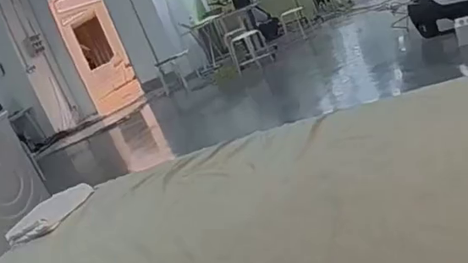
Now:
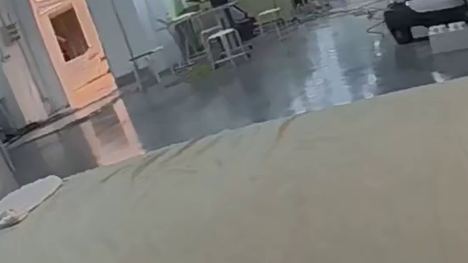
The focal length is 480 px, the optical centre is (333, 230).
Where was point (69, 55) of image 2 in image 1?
[94, 63]
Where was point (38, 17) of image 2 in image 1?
[61, 27]
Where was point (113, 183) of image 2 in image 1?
[144, 189]
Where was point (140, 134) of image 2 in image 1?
[169, 138]
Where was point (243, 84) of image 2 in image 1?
[270, 84]
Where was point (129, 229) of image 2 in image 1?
[162, 237]
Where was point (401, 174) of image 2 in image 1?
[440, 171]
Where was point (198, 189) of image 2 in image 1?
[232, 194]
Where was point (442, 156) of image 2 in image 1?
out of view
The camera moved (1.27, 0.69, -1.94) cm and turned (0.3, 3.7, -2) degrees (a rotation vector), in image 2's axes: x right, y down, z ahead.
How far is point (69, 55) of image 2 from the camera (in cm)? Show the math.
Match in image 1: (94, 63)
Lens distortion: too large to triangulate
Depth ~ 667.8 cm
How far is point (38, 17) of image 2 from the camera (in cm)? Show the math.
Match in image 1: (61, 27)
Lens distortion: too large to triangulate
Depth ~ 619.3 cm
